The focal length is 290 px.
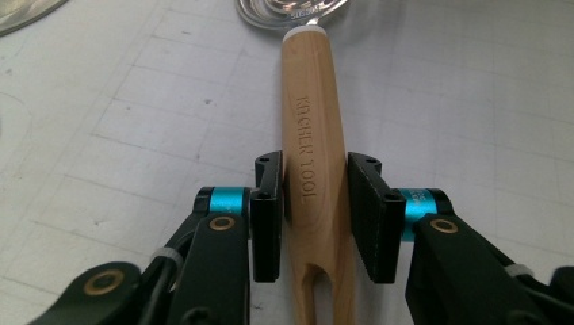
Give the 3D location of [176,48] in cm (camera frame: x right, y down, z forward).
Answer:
(-5.4, -5.6, 14.4)

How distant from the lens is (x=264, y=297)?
0.096 m

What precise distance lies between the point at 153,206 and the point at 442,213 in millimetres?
98

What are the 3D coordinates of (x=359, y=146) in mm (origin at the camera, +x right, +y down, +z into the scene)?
(30, -7, 122)

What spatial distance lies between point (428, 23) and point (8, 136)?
0.203 meters

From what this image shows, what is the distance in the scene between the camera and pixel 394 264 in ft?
0.237

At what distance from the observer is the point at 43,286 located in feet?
0.328

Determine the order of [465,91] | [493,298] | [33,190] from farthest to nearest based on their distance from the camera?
[465,91] > [33,190] > [493,298]

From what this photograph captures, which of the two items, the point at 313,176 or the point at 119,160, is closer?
the point at 313,176

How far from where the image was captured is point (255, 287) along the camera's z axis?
0.313 ft

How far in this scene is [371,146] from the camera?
0.402 feet

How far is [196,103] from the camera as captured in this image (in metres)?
0.131

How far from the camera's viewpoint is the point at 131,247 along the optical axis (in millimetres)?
105

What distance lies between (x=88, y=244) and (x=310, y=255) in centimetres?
8.3

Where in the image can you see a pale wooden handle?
(313,136)

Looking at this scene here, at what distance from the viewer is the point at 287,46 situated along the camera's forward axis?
10.7cm

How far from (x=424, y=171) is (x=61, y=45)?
18.0 cm
